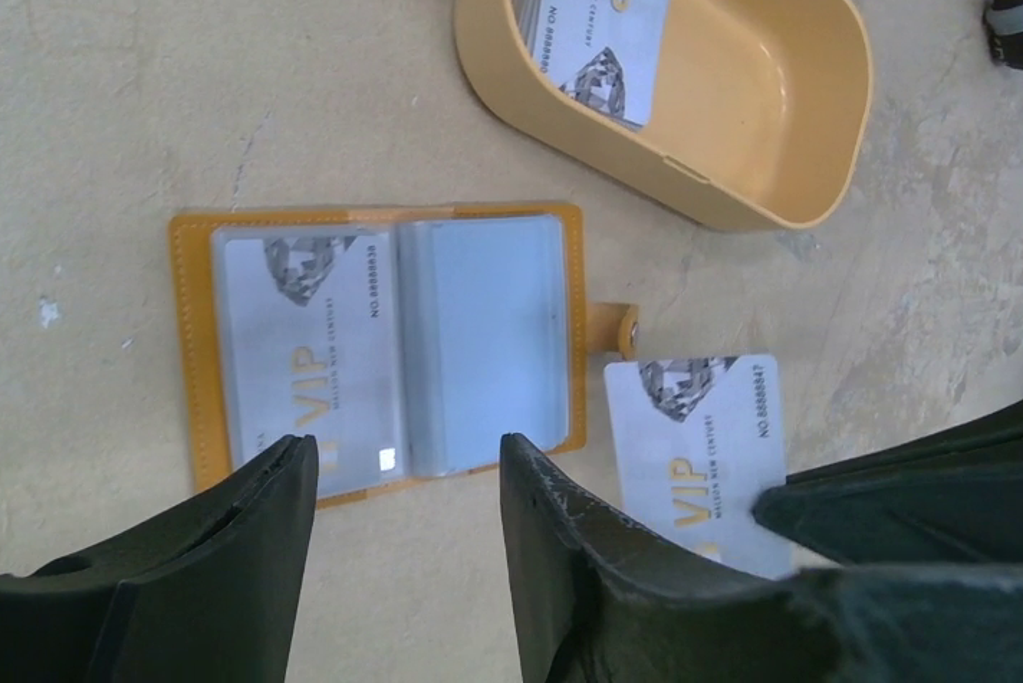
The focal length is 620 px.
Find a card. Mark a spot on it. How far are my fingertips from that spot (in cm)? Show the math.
Where the fingertips would meet: pixel (406, 448), depth ≈ 14.8 cm
Card: pixel (697, 434), depth ≈ 20.2 cm
Ahead = object depth - fingertip depth = 20.2 - 14.8 = 5.4 cm
Right of the fingertips ≈ 9.2 cm
Down from the fingertips ≈ 0.5 cm
Straight-line distance = √(ahead² + right² + down²) = √(5.4² + 9.2² + 0.5²) = 10.7 cm
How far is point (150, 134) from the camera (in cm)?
18.7
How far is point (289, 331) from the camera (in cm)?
20.2
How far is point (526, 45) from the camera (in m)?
0.210
